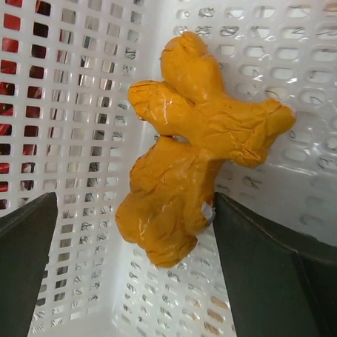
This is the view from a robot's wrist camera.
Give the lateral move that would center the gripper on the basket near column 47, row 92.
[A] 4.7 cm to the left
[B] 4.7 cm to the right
[A]

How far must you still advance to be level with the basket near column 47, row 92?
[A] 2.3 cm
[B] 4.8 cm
[B]

